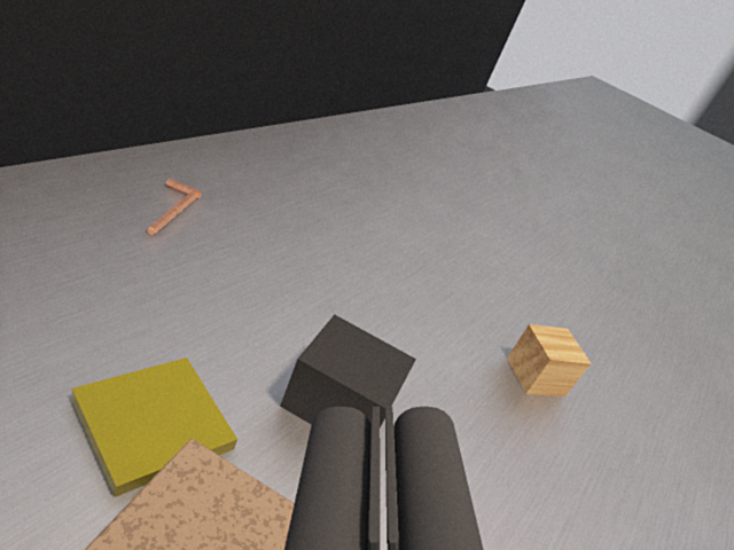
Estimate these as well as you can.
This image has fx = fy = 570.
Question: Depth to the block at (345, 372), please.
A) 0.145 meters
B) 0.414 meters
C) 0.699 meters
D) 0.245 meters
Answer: D

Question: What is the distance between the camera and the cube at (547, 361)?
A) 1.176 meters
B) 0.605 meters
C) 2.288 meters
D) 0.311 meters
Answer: D

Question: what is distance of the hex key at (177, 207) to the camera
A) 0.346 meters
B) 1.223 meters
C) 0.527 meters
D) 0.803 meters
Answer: A

